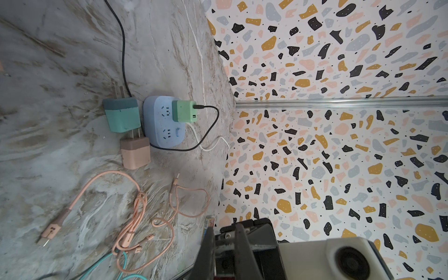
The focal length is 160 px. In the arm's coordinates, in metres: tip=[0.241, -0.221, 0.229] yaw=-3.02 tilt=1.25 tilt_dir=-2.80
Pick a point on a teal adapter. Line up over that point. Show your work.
Teal adapter: pixel (122, 108)
Going straight down, the gripper lands at: (26, 180)
Gap right in the image: about 0.099 m
Gap up in the image: about 0.065 m
Image right, in the arm's axes = (cos(yaw), sin(yaw)) = (cos(-3.02), sin(-3.02)) = (-0.993, -0.121)
Image up, in the arm's axes = (-sin(yaw), cos(yaw)) = (0.121, -0.993)
Move = gap right * image right + gap up * image up = 0.099 * (-0.993, -0.121) + 0.065 * (0.121, -0.993) = (-0.090, -0.077) m
Target = tip + move = (0.241, -0.221) + (-0.090, -0.077) = (0.151, -0.298) m
Distance to move = sqrt((-0.090)^2 + (-0.077)^2) = 0.118 m
Lined up already (within 0.02 m)? 0.118 >= 0.02, so no
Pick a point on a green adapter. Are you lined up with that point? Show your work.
Green adapter: pixel (184, 112)
Going straight down, the gripper lands at: (26, 180)
Gap right in the image: about 0.204 m
Gap up in the image: about 0.053 m
Image right, in the arm's axes = (cos(yaw), sin(yaw)) = (cos(-3.02), sin(-3.02)) = (-0.993, -0.121)
Image up, in the arm's axes = (-sin(yaw), cos(yaw)) = (0.121, -0.993)
Move = gap right * image right + gap up * image up = 0.204 * (-0.993, -0.121) + 0.053 * (0.121, -0.993) = (-0.196, -0.077) m
Target = tip + move = (0.241, -0.221) + (-0.196, -0.077) = (0.045, -0.298) m
Distance to move = sqrt((-0.196)^2 + (-0.077)^2) = 0.211 m
Lined up (within 0.02 m)? 0.211 >= 0.02, so no
